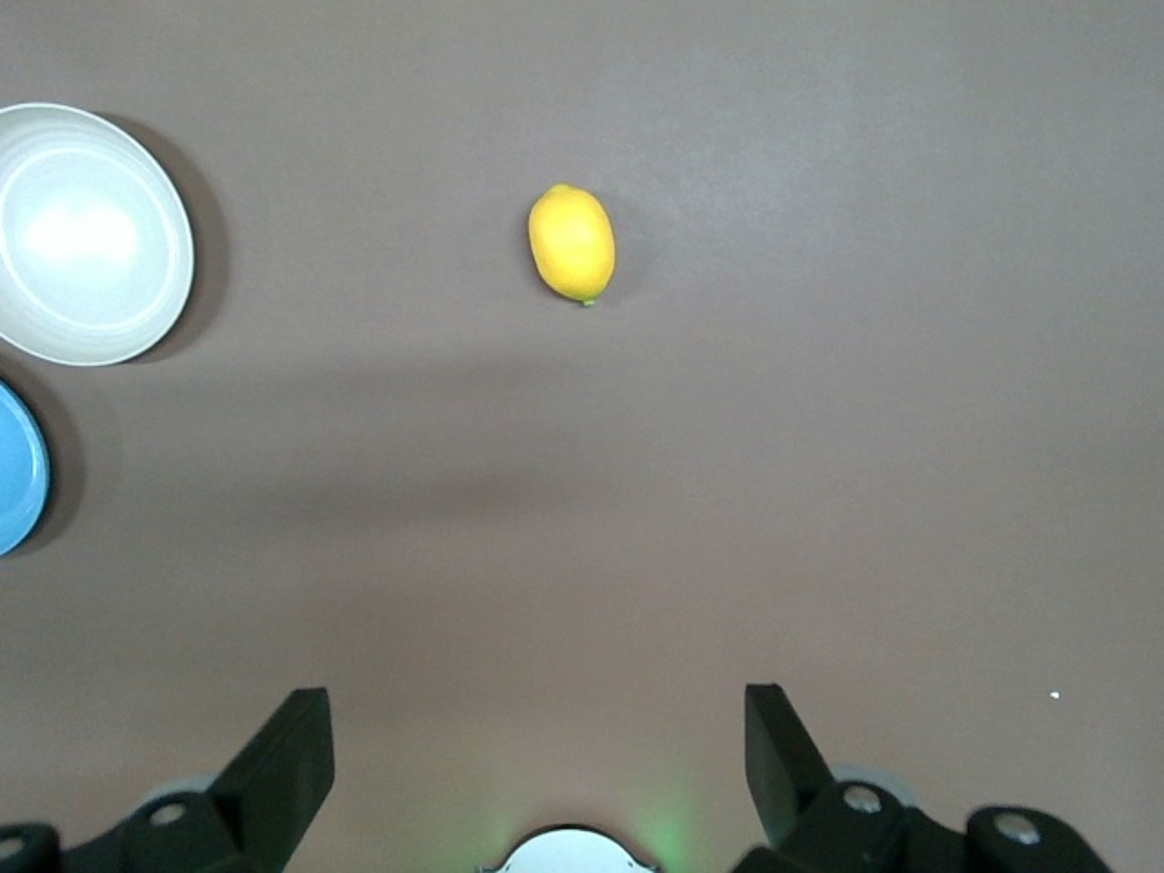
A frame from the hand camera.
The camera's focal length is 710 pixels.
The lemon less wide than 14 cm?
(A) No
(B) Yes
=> (B) Yes
